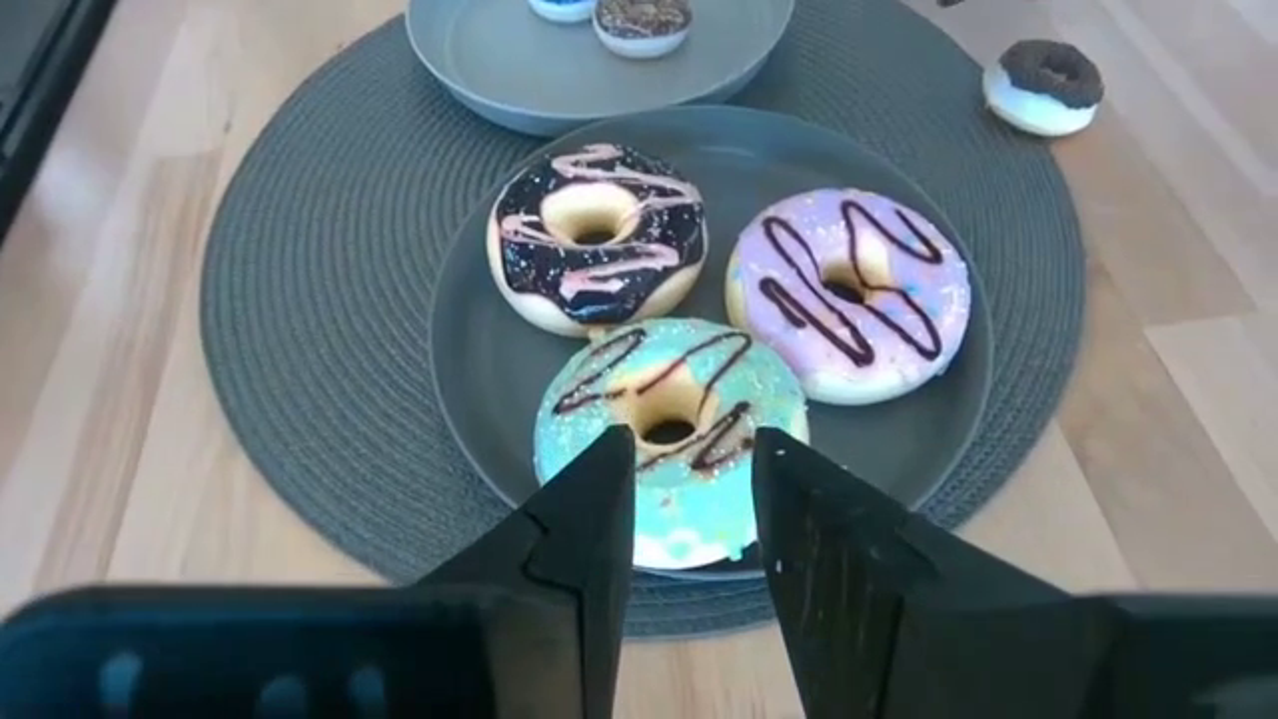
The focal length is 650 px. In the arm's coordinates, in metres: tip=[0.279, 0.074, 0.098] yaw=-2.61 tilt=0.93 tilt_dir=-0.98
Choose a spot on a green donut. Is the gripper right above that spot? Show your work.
Green donut: at (669, 408)
Spot straight below the gripper: (698, 607)
Error right in the image ≈ -0.007 m
Error up in the image ≈ 0.053 m
Image right, in the arm's axes = (cos(yaw), sin(yaw)) = (cos(-2.61), sin(-2.61)) = (-0.862, -0.507)
Image up, in the arm's axes = (-sin(yaw), cos(yaw)) = (0.507, -0.862)
Move = error right * image right + error up * image up = -0.007 * (-0.862, -0.507) + 0.053 * (0.507, -0.862) = (0.033, -0.042) m
New position = tip + move = (0.279, 0.074) + (0.033, -0.042) = (0.312, 0.032) m
Distance to move = sqrt(0.033^2 + (-0.042)^2) = 0.053 m
Lined up (within 0.02 m)? 0.053 >= 0.02, so no
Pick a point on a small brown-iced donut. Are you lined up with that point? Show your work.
Small brown-iced donut: at (1049, 84)
Spot straight below the gripper: (698, 607)
Error right in the image ≈ 0.161 m
Error up in the image ≈ 0.209 m
Image right, in the arm's axes = (cos(yaw), sin(yaw)) = (cos(-2.61), sin(-2.61)) = (-0.862, -0.507)
Image up, in the arm's axes = (-sin(yaw), cos(yaw)) = (0.507, -0.862)
Move = error right * image right + error up * image up = 0.161 * (-0.862, -0.507) + 0.209 * (0.507, -0.862) = (-0.033, -0.262) m
New position = tip + move = (0.279, 0.074) + (-0.033, -0.262) = (0.246, -0.188) m
Distance to move = sqrt((-0.033)^2 + (-0.262)^2) = 0.264 m
Lined up (within 0.02 m)? 0.264 >= 0.02, so no
